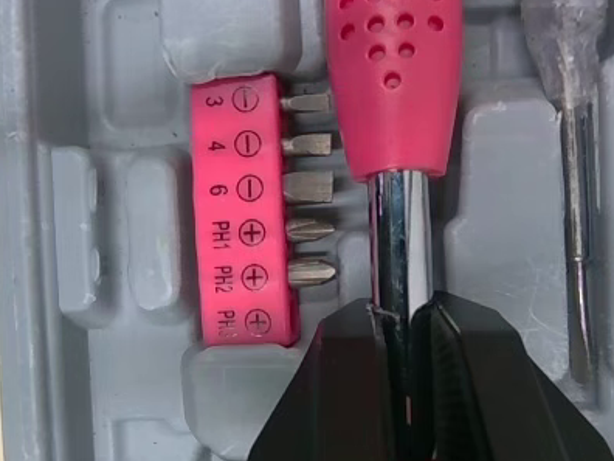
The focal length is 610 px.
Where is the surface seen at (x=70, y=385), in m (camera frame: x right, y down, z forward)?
(-0.043, 0.029, 0.112)

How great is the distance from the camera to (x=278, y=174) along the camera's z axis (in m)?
0.107

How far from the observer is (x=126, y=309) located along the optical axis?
0.116m

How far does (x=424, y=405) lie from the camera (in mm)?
93

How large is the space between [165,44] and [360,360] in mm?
65

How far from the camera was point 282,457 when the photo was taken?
0.067 m

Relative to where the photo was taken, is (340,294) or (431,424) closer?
(431,424)

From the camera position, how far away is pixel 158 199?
4.28 inches

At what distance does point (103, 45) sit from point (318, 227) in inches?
2.30

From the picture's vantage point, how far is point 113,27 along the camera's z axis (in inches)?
4.92

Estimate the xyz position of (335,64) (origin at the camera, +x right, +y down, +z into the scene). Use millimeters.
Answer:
(5, -27, 102)

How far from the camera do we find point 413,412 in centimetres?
9.3

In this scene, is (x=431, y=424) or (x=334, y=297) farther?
(x=334, y=297)

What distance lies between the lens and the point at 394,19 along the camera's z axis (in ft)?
0.314

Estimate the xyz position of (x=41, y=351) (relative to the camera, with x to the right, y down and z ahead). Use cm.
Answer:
(-4.7, 2.2, 10.9)

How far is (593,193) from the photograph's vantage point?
0.101 m

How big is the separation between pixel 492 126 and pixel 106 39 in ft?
0.256

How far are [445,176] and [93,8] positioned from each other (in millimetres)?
78

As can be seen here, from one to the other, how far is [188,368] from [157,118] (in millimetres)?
50
